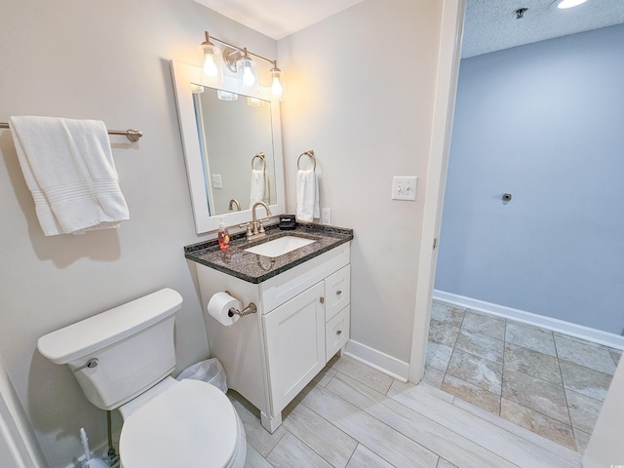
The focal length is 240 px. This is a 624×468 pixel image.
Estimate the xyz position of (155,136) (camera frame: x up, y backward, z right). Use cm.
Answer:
(48, -119, -76)

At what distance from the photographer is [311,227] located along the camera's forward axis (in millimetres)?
1797

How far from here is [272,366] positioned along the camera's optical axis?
46.3 inches

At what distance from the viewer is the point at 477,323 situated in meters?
2.14

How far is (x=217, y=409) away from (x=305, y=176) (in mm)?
1308

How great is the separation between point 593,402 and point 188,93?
280 centimetres

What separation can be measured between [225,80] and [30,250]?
1.20 metres

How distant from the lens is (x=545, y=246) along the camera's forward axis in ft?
6.33

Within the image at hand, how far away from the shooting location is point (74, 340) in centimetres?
91

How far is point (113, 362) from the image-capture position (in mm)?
977

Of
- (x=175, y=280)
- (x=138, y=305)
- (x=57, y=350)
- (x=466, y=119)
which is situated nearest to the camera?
(x=57, y=350)

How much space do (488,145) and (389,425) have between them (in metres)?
2.16

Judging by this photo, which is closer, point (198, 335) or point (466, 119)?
point (198, 335)

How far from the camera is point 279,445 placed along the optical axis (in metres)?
1.23

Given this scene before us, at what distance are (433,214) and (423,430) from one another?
1135mm

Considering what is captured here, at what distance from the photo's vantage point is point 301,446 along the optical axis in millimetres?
1224

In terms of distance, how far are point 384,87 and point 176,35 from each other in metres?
1.08

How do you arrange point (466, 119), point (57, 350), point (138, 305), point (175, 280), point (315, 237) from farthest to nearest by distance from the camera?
point (466, 119), point (315, 237), point (175, 280), point (138, 305), point (57, 350)

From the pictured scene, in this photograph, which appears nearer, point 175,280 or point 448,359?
point 175,280

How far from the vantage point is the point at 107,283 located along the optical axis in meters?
1.11

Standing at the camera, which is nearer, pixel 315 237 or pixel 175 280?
pixel 175 280

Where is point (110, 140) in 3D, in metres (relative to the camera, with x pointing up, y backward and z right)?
(0.40, -1.06, -0.88)

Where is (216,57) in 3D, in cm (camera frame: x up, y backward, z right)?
(92, -127, -49)
